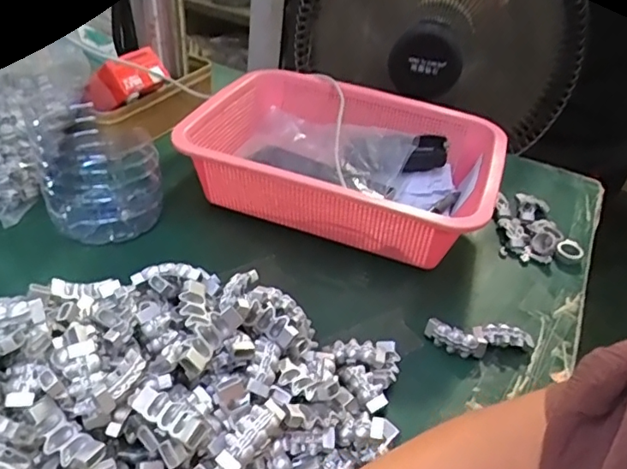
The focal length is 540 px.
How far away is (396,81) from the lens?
73.9 centimetres

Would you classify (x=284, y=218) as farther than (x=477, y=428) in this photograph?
Yes

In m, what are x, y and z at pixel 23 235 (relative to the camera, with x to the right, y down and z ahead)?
(-0.267, 0.001, 0.498)

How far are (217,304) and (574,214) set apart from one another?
1.469ft

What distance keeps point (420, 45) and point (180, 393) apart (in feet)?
1.797

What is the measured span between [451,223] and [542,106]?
0.417 meters

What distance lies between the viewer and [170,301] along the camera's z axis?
1.251ft

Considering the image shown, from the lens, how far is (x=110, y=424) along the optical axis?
317mm

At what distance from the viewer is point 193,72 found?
27.35 inches

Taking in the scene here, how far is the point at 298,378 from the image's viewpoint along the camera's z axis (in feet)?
1.192

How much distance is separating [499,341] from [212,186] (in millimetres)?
297

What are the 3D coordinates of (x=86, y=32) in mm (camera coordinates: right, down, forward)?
(-298, -267, 713)

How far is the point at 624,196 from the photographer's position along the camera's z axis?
2.161 m

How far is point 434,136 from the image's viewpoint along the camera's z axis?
1.955 feet

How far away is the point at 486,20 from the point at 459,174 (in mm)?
334

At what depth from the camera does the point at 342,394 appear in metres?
0.348

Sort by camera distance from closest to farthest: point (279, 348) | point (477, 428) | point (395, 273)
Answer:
point (477, 428), point (279, 348), point (395, 273)

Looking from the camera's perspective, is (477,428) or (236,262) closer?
(477,428)

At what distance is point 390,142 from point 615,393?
35.3 cm

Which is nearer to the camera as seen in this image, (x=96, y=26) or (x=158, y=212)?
(x=158, y=212)

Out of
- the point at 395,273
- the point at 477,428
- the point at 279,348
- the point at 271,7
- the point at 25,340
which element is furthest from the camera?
the point at 271,7

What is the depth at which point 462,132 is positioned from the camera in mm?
599

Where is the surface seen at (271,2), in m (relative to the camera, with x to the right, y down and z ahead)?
(-0.048, -0.265, 0.620)
